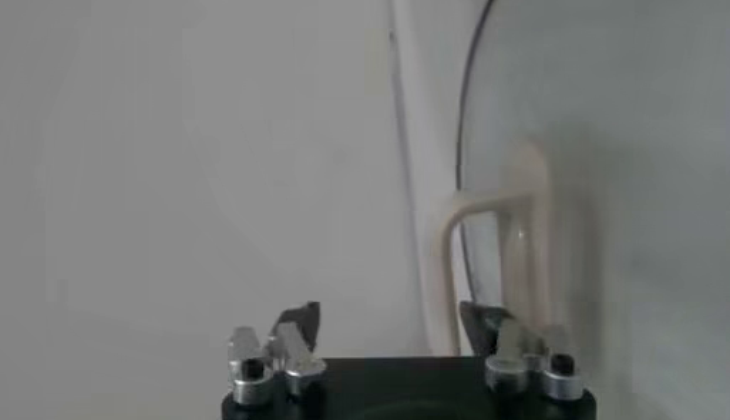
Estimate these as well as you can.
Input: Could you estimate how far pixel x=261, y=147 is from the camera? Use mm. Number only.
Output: 466
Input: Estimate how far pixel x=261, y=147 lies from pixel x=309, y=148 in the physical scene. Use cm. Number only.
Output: 4.8
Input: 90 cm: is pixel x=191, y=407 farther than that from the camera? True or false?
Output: false
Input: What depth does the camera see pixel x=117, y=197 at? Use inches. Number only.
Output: 17.8
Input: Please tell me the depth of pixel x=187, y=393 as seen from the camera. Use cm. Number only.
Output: 50.9
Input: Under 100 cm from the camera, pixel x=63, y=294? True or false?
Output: true
